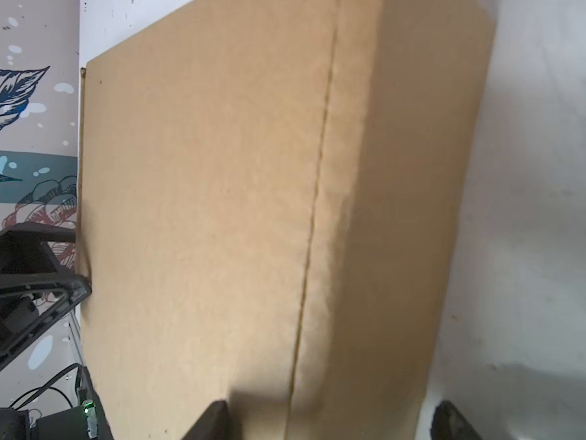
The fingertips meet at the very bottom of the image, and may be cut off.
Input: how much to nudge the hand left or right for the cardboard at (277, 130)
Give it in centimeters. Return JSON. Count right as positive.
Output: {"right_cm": -1.4}
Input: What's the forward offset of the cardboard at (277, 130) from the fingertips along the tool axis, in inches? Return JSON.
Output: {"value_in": 0.7}
